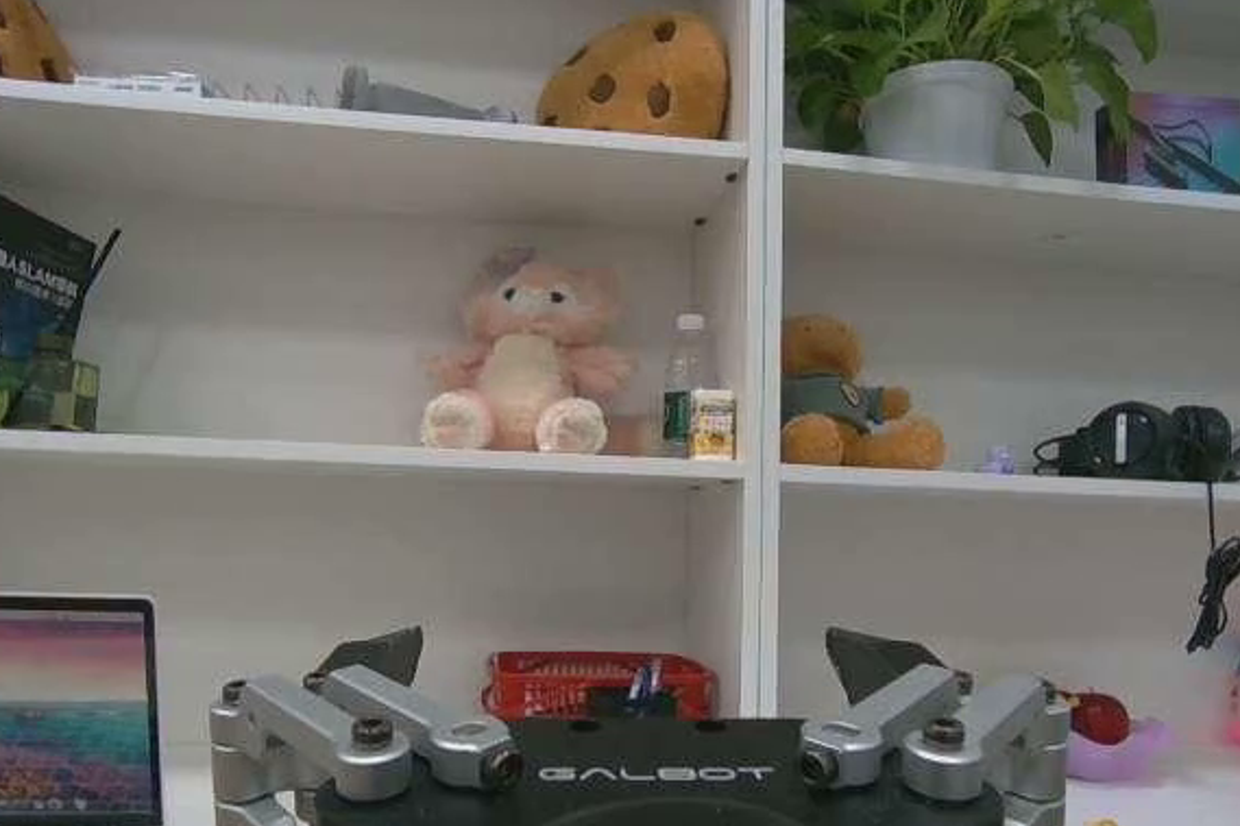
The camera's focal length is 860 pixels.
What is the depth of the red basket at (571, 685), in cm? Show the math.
True size ≈ 24.3 cm
Opposite edges: (489, 685), (713, 685)
Size in the image = 713 - 489 = 224 px
Depth = focal length · true size / size in the image = 860 · 24.3 / 224 = 93.3 cm
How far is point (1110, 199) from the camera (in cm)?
97.4
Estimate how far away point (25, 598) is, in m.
0.641
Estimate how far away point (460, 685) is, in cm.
106.1
